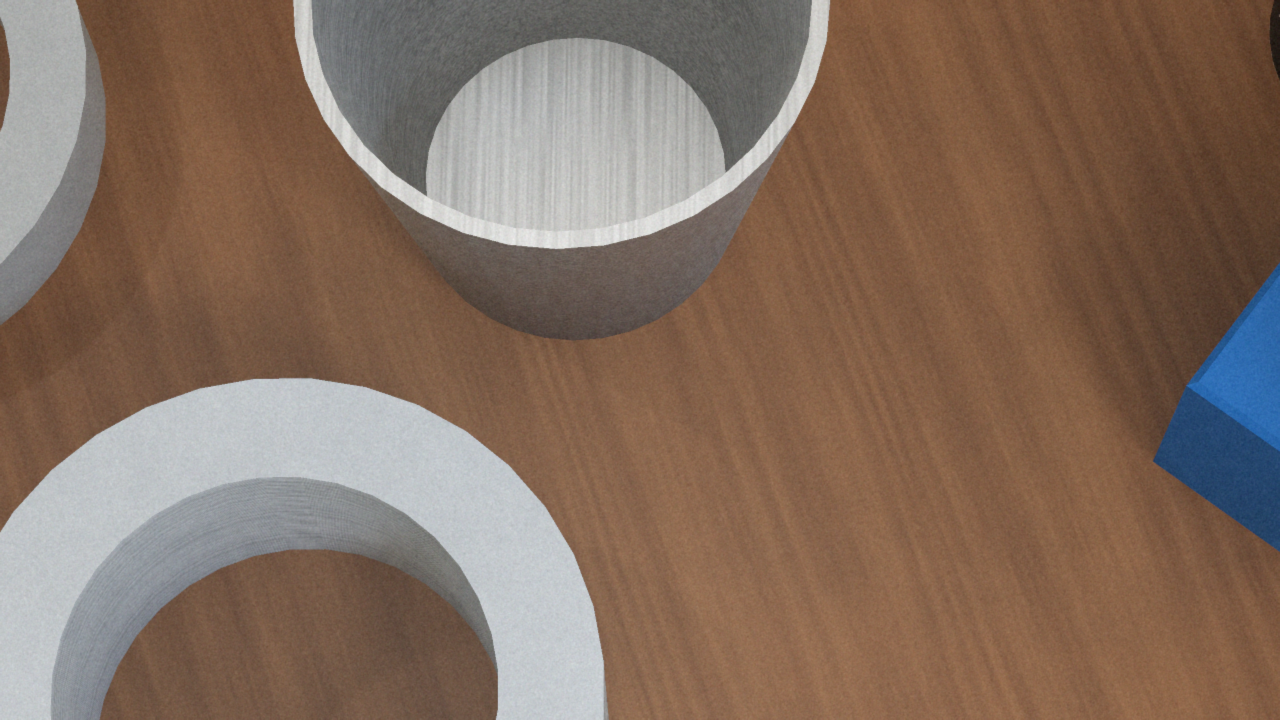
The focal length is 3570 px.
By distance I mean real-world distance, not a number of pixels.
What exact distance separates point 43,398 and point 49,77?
2.37 inches

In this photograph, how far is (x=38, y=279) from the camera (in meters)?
0.674

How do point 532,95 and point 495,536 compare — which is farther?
point 532,95

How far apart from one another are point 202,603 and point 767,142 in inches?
5.78

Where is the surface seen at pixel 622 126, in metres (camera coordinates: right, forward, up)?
(-0.003, 0.682, 0.045)

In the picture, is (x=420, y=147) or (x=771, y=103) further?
(x=420, y=147)

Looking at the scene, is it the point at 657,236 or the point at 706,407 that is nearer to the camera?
the point at 657,236

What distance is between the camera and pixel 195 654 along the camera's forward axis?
2.149 ft

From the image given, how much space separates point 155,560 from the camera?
63.4 centimetres

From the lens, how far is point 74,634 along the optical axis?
616 mm

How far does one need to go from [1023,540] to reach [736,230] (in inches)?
3.18

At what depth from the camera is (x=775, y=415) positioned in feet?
2.192

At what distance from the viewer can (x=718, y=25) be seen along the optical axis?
65.8 centimetres

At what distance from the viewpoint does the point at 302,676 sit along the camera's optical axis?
0.654 m

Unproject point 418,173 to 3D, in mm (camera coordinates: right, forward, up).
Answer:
(-42, 673, 35)

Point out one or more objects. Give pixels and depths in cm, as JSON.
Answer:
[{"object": "cup", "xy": [564, 139], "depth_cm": 68.1}]

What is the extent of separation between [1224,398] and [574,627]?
119mm

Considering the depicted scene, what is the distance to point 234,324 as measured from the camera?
675 millimetres
